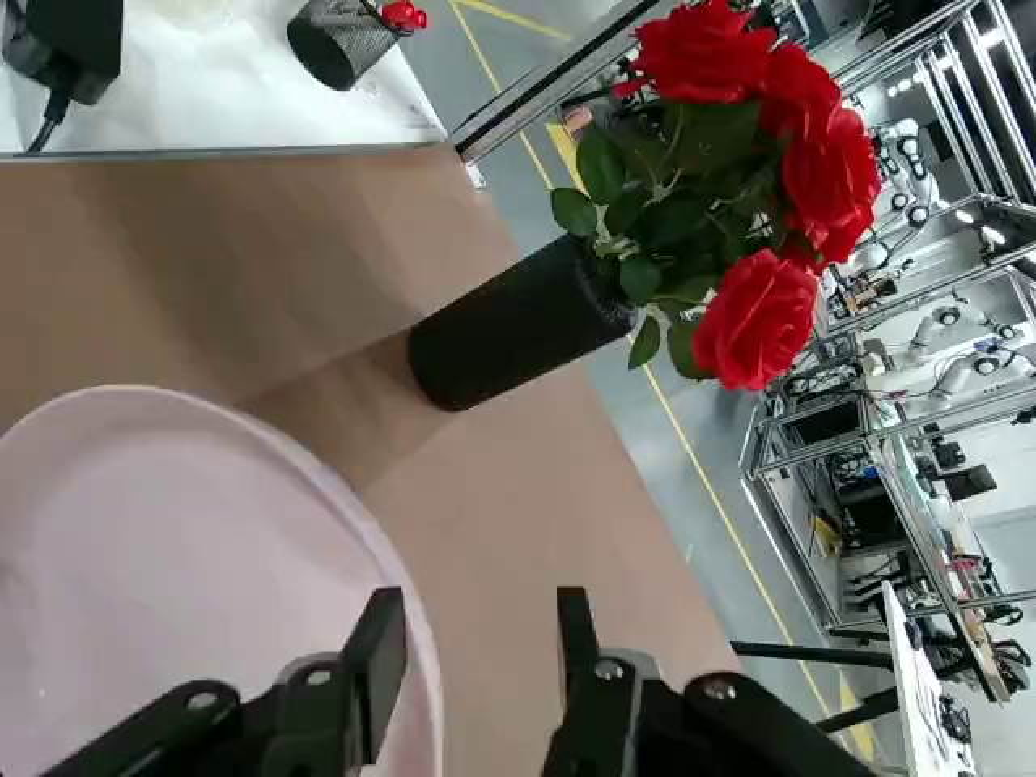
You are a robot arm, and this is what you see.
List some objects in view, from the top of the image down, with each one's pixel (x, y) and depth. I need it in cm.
- black mesh pen holder: [337, 41]; 64.7 cm
- black plastic device: [70, 47]; 38.1 cm
- red rose: [703, 52]; 37.7 cm
- white table: [196, 73]; 49.7 cm
- red rose: [800, 97]; 39.9 cm
- red rose: [832, 180]; 40.5 cm
- black vase: [554, 308]; 48.9 cm
- red rose: [761, 316]; 40.4 cm
- pink plate: [152, 541]; 19.6 cm
- white table: [931, 751]; 165.5 cm

